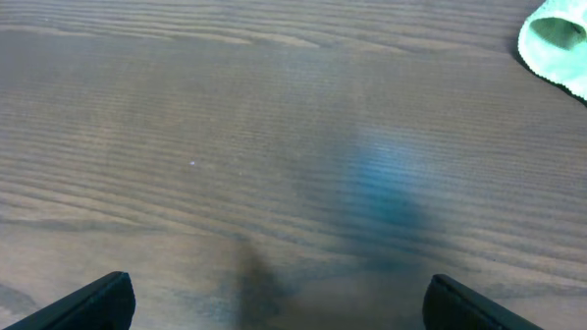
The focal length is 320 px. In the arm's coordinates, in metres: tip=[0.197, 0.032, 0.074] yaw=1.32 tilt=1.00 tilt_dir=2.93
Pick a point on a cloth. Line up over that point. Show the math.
Cloth: at (557, 40)
Where the gripper would land: (283, 325)
Error right in the image ≈ 0.216 m
Error up in the image ≈ 0.199 m
Image right, in the arm's axes = (cos(yaw), sin(yaw)) = (cos(1.32), sin(1.32)) = (0.248, 0.969)
Image up, in the arm's axes = (-sin(yaw), cos(yaw)) = (-0.969, 0.248)
Move = error right × image right + error up × image up = 0.216 × (0.248, 0.969) + 0.199 × (-0.969, 0.248) = (-0.139, 0.259) m
Target = tip + move = (0.197, 0.032) + (-0.139, 0.259) = (0.058, 0.291) m
Distance to move = √((-0.139)² + 0.259²) = 0.294 m
Lined up before the move (within 0.02 m)? 0.294 ≥ 0.02, so no
